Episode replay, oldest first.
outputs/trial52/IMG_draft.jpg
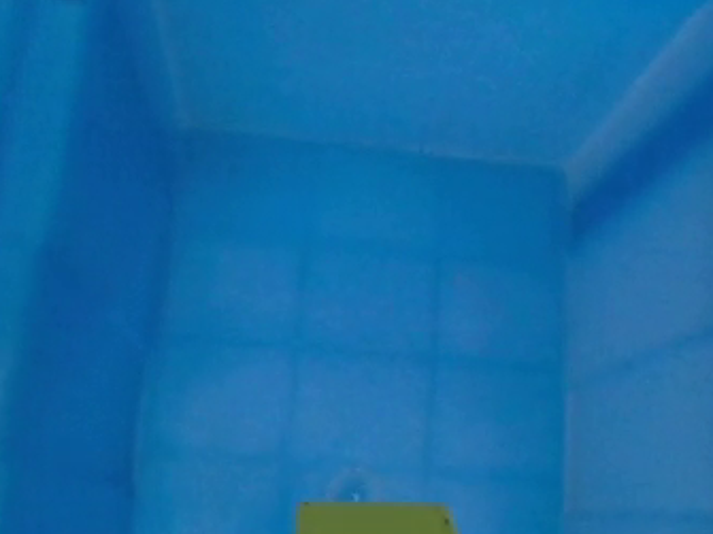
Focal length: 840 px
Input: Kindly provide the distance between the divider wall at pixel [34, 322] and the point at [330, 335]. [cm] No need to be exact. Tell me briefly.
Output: My estimate is 12 centimetres.
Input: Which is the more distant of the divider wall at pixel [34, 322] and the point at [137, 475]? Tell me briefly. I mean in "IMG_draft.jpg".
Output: The point at [137, 475] is further away.
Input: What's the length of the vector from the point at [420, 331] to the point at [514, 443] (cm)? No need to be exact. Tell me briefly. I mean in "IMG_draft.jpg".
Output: About 4 centimetres, straight-line.
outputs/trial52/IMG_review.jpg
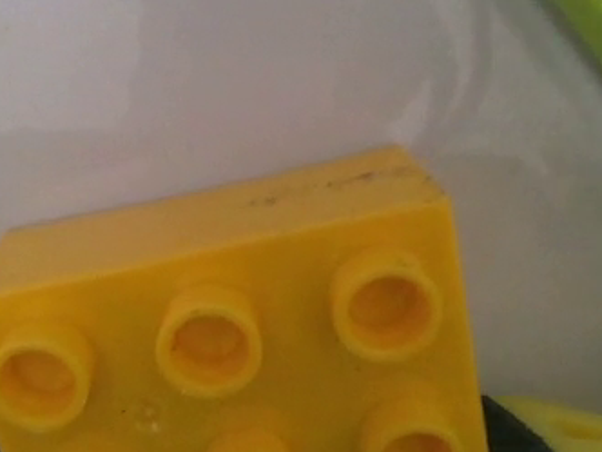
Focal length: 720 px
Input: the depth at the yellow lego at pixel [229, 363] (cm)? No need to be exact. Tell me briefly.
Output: 7 centimetres, roughly.
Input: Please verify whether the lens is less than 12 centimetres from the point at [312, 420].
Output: Yes
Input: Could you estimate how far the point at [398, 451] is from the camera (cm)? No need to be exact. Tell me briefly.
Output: The depth is 8 centimetres.
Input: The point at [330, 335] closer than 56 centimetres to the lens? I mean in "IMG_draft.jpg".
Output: Yes
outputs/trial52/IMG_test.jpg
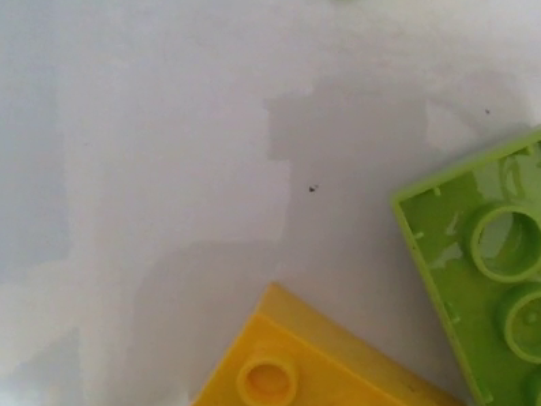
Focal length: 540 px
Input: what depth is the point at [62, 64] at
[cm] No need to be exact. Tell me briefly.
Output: The depth is 10 centimetres.
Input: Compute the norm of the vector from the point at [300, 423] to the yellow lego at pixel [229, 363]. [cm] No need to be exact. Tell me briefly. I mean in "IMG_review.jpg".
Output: Looks like 1 centimetre.
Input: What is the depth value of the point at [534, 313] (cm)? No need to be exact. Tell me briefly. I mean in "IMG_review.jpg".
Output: 9 centimetres or so.
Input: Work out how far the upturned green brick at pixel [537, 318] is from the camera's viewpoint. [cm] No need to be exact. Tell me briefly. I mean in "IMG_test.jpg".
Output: 9 centimetres.
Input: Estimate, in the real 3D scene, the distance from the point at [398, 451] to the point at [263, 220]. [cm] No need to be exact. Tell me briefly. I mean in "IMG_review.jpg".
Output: Just about 3 centimetres.
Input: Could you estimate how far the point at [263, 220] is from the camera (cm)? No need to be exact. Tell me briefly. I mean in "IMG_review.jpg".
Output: Close to 7 centimetres.
